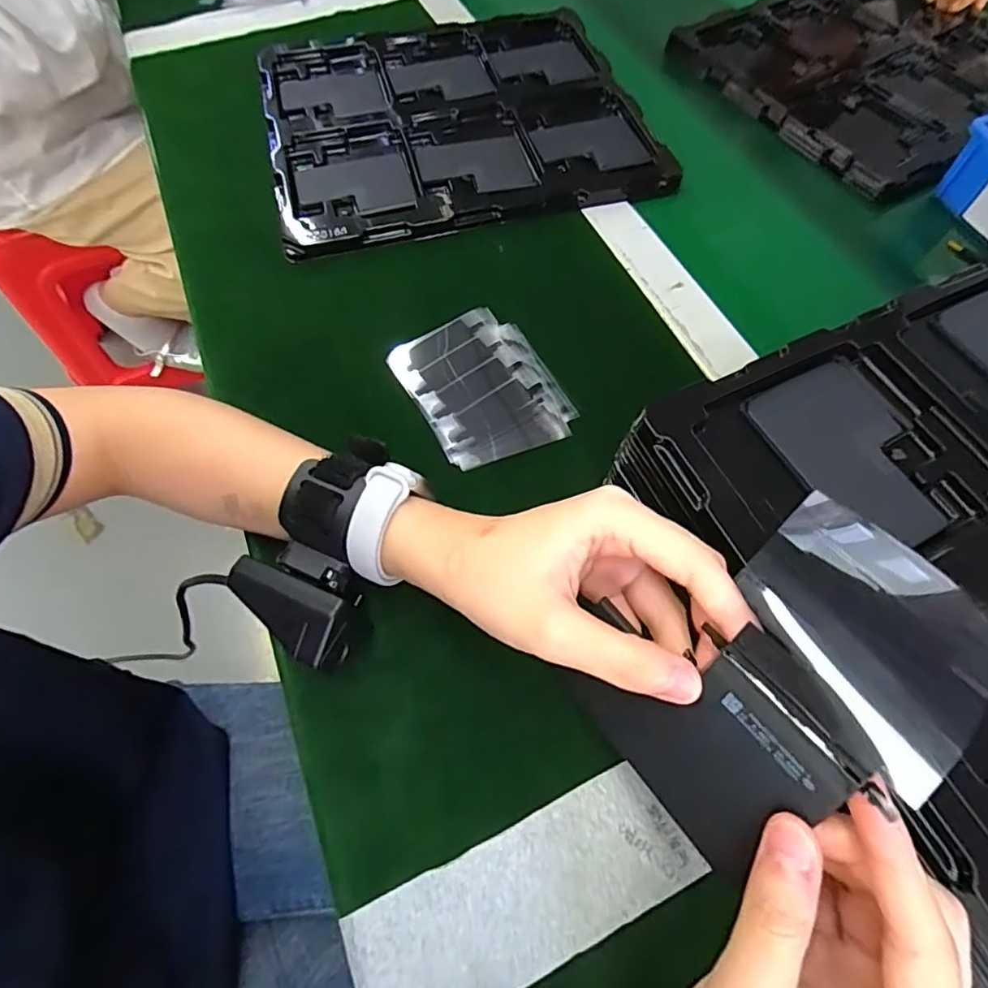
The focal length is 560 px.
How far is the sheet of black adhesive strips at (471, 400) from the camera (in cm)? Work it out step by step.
Endpoints: (445, 323), (527, 451)
Physical span ≈ 10.1 cm
Span in the image = √((527 − 445)² + (451 − 323)²) = 152 px
Distance = focal length × physical span / span in the image = 560 × 10.1 / 152 = 37.2 cm
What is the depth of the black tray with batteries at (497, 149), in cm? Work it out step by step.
Endpoints: (278, 221), (673, 154)
Physical span ≈ 36.4 cm
Span in the image = √((673 − 278)² + (221 − 154)²) = 401 px
Distance = focal length × physical span / span in the image = 560 × 36.4 / 401 = 50.8 cm
